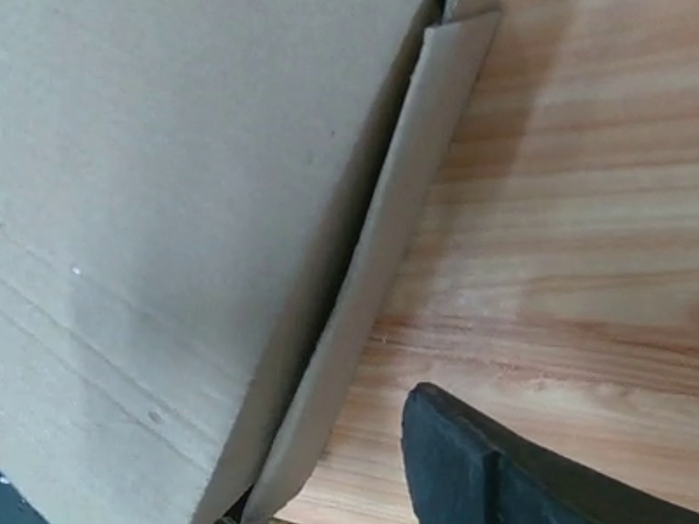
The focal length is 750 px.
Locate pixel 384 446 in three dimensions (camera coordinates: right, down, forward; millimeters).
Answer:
(9, 49, 200)

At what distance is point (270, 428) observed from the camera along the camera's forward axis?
0.162m

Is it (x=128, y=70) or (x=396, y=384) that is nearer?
(x=128, y=70)

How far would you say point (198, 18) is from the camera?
14.4 centimetres

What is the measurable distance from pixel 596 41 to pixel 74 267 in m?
0.117

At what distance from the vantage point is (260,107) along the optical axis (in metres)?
0.139

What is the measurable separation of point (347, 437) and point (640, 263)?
0.289 ft

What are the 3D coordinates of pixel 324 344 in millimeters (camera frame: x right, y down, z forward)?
(-6, 17, 154)

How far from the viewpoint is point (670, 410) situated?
163 millimetres

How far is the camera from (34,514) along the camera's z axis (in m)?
0.304

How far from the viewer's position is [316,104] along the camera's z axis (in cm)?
13.4

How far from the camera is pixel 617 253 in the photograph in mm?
158

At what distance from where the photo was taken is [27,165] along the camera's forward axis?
0.556 feet

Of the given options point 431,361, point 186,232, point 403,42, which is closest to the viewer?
point 403,42

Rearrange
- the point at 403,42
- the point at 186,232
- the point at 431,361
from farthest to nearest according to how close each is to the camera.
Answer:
1. the point at 431,361
2. the point at 186,232
3. the point at 403,42

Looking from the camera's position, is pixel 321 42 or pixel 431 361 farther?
pixel 431 361

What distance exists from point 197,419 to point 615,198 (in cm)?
9.4

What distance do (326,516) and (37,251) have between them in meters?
0.113

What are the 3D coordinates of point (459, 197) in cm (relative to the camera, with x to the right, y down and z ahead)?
(2.3, -1.4, 17.0)

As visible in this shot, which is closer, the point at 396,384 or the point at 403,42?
the point at 403,42

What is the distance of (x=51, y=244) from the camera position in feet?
0.552

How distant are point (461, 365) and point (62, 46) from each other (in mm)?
117

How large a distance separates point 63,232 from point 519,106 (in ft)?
0.334
